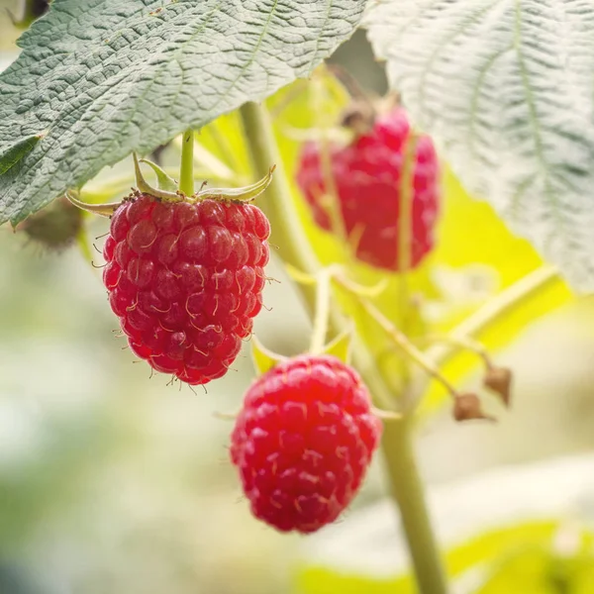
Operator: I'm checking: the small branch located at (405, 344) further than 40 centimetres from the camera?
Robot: no
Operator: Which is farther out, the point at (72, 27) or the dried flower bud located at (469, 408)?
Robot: It would be the dried flower bud located at (469, 408).
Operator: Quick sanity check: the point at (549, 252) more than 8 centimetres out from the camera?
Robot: yes
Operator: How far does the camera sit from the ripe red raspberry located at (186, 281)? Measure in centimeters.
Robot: The depth is 14.5 centimetres.
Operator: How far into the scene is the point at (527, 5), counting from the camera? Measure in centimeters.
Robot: Looks like 14.0 centimetres.
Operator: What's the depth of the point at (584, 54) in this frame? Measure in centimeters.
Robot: Roughly 13.5 centimetres.
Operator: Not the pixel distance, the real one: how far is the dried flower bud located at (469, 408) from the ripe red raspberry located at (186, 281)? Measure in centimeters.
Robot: approx 5.4 centimetres
